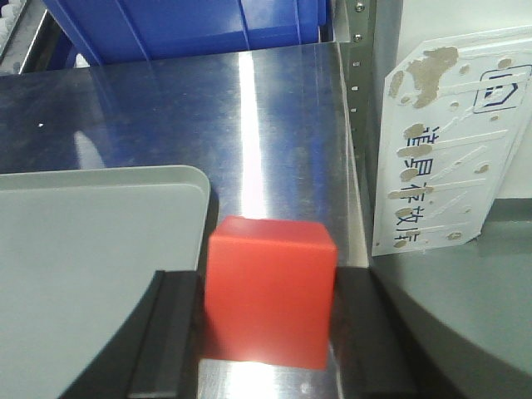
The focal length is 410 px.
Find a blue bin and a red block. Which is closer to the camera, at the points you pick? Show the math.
Blue bin: at (111, 31), depth ≈ 52.1 cm
Red block: at (270, 268), depth ≈ 10.2 cm
Comparison: 10.2 < 52.1
Closer: red block
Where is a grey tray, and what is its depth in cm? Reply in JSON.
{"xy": [87, 236], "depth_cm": 36.1}
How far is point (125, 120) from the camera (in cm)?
46.6
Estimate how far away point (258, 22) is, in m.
0.519
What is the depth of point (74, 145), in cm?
45.2
